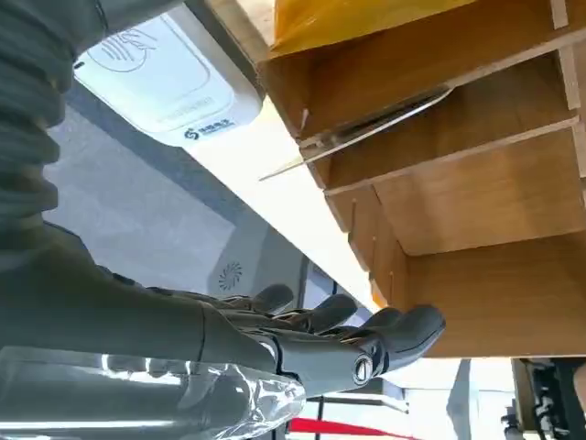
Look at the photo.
What's the straight distance from pixel x=382, y=146 over to the card seen at x=363, y=133, in centimeters? Answer in JSON. -> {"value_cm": 1.9}
Please tell me whether pixel x=179, y=282 or the card seen at x=363, y=133 is farther from the camera. Answer in JSON. -> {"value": "pixel x=179, y=282"}
How far is pixel x=477, y=272 from me, looking through this camera, in centimeters? Answer in JSON. -> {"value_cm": 21.5}
Looking at this photo, what's the depth of pixel x=383, y=234, in centimeters? Answer in JSON. -> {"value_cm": 22.1}
How far off is pixel x=349, y=108 from pixel x=569, y=214, in centimeters? Answer in JSON. -> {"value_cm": 12.9}
Can you tell how far pixel x=569, y=214 is from the camera, in centimeters? Answer in JSON. -> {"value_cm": 19.0}
Find the depth of pixel x=382, y=146. Report lengths in centimeters. Answer in JSON. -> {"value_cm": 16.7}
Work out how far pixel x=326, y=163 is from the camera's viewpoint. Report lengths in centimeters. Answer in JSON. -> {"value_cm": 18.0}
